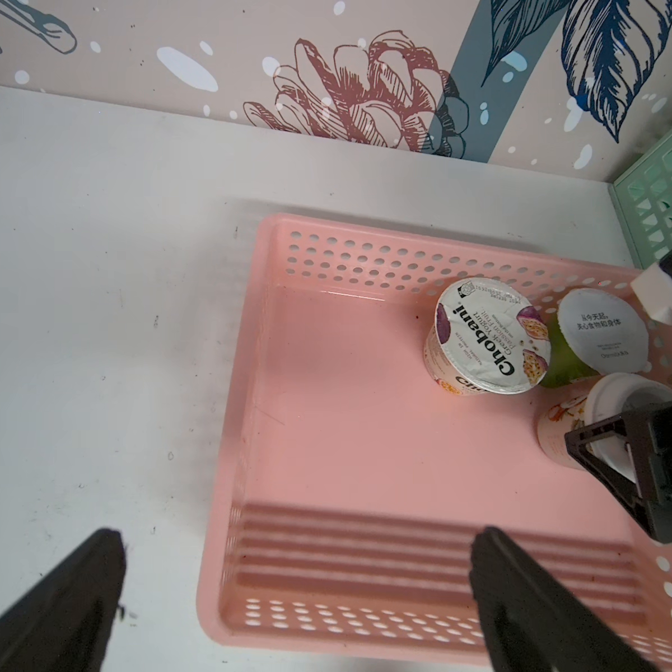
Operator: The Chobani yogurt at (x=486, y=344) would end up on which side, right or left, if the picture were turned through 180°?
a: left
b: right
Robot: a
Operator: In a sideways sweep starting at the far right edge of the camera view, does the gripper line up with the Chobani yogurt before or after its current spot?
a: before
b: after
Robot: a
